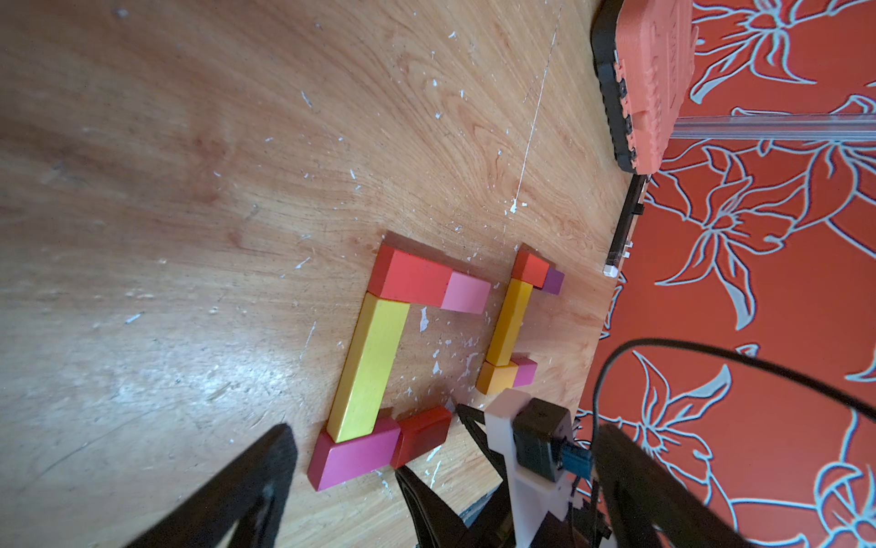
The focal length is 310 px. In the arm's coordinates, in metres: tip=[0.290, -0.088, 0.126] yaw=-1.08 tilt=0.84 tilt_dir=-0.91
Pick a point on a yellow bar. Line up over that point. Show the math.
Yellow bar: pixel (370, 366)
Going straight down, the gripper lands at: (292, 317)
Offset right in the picture ≈ 0.038 m
Offset up in the picture ≈ -0.044 m
Picture right, in the arm's axes = (cos(yaw), sin(yaw)) = (cos(-1.08), sin(-1.08)) = (0.471, -0.882)
Picture up, in the arm's axes = (-sin(yaw), cos(yaw)) = (0.882, 0.471)
Move = offset right × picture right + offset up × picture up = 0.038 × (0.471, -0.882) + (-0.044) × (0.882, 0.471) = (-0.021, -0.054) m
Goal = tip + move = (0.290, -0.088) + (-0.021, -0.054) = (0.269, -0.142) m
Distance to move = √((-0.021)² + (-0.054)²) = 0.058 m
Lined up to begin with (within 0.02 m)? 0.058 ≥ 0.02, so no
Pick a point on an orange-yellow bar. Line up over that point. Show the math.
Orange-yellow bar: pixel (509, 323)
Going straight down, the gripper lands at: (292, 317)
Offset right in the picture ≈ 0.209 m
Offset up in the picture ≈ -0.086 m
Picture right, in the arm's axes = (cos(yaw), sin(yaw)) = (cos(-1.08), sin(-1.08)) = (0.471, -0.882)
Picture up, in the arm's axes = (-sin(yaw), cos(yaw)) = (0.882, 0.471)
Move = offset right × picture right + offset up × picture up = 0.209 × (0.471, -0.882) + (-0.086) × (0.882, 0.471) = (0.023, -0.225) m
Goal = tip + move = (0.290, -0.088) + (0.023, -0.225) = (0.313, -0.313) m
Distance to move = √(0.023² + (-0.225)²) = 0.226 m
Lined up to begin with (within 0.02 m)? 0.226 ≥ 0.02, so no
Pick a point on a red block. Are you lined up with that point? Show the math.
Red block: pixel (411, 279)
Going straight down, the gripper lands at: (292, 317)
Offset right in the picture ≈ 0.073 m
Offset up in the picture ≈ 0.002 m
Picture right, in the arm's axes = (cos(yaw), sin(yaw)) = (cos(-1.08), sin(-1.08)) = (0.471, -0.882)
Picture up, in the arm's axes = (-sin(yaw), cos(yaw)) = (0.882, 0.471)
Move = offset right × picture right + offset up × picture up = 0.073 × (0.471, -0.882) + 0.002 × (0.882, 0.471) = (0.036, -0.063) m
Goal = tip + move = (0.290, -0.088) + (0.036, -0.063) = (0.326, -0.151) m
Distance to move = √(0.036² + (-0.063)²) = 0.073 m
Lined up (within 0.02 m)? 0.073 ≥ 0.02, so no
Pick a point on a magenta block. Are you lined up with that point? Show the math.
Magenta block: pixel (354, 455)
Going straight down, the gripper lands at: (292, 317)
Offset right in the picture ≈ 0.020 m
Offset up in the picture ≈ -0.101 m
Picture right, in the arm's axes = (cos(yaw), sin(yaw)) = (cos(-1.08), sin(-1.08)) = (0.471, -0.882)
Picture up, in the arm's axes = (-sin(yaw), cos(yaw)) = (0.882, 0.471)
Move = offset right × picture right + offset up × picture up = 0.020 × (0.471, -0.882) + (-0.101) × (0.882, 0.471) = (-0.080, -0.065) m
Goal = tip + move = (0.290, -0.088) + (-0.080, -0.065) = (0.210, -0.153) m
Distance to move = √((-0.080)² + (-0.065)²) = 0.103 m
Lined up (within 0.02 m)? 0.103 ≥ 0.02, so no
